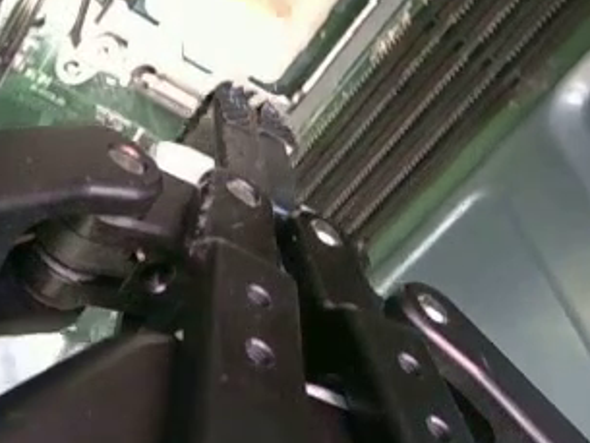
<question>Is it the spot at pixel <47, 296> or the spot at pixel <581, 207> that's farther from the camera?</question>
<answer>The spot at pixel <581, 207>.</answer>
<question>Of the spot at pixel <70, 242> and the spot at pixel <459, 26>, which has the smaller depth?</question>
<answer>The spot at pixel <70, 242>.</answer>
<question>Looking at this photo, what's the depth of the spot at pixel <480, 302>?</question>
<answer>21.8 cm.</answer>
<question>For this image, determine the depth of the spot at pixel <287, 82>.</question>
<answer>21.5 cm.</answer>
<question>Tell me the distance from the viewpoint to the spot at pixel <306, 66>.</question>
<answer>21.4 cm.</answer>
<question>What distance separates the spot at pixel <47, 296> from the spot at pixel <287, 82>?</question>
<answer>12.5 cm.</answer>
